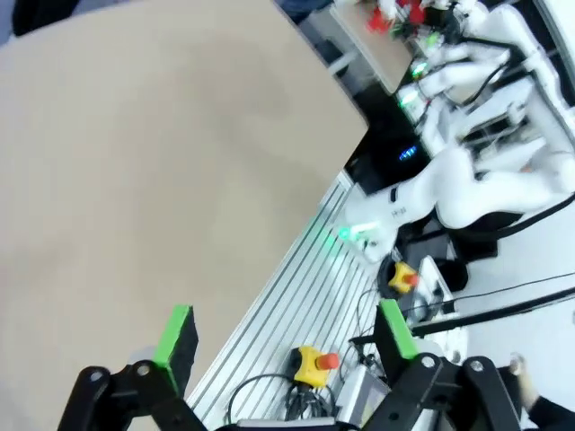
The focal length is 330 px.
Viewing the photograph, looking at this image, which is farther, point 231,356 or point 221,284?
point 231,356

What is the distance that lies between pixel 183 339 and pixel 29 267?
31.8cm

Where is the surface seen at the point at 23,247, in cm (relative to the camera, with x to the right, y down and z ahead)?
(-31.3, 3.1, 29.9)

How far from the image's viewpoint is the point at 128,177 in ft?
1.401

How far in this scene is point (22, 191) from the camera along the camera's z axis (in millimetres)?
312

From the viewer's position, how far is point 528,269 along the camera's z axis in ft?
6.805

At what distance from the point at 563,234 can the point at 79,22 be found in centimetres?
300.3

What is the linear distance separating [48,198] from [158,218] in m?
0.162

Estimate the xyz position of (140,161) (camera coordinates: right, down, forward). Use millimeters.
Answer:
(-216, -89, 447)

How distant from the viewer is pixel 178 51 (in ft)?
1.820

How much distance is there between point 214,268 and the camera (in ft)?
1.579

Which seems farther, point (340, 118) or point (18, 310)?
point (340, 118)

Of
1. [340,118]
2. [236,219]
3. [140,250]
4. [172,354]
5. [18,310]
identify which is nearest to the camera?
[172,354]

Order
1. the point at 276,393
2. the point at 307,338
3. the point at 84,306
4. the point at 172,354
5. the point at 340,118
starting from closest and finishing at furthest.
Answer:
the point at 172,354, the point at 84,306, the point at 276,393, the point at 307,338, the point at 340,118

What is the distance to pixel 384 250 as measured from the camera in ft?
3.252

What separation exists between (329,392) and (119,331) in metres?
0.576

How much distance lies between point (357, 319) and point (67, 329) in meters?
0.764

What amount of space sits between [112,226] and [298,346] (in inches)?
19.94

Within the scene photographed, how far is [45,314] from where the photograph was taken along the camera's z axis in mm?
296

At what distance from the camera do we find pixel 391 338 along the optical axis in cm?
11.7

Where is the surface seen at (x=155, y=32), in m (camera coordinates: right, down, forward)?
(-0.254, -0.367, 0.528)

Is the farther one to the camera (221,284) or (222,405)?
(222,405)

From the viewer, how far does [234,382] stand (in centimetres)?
58.2
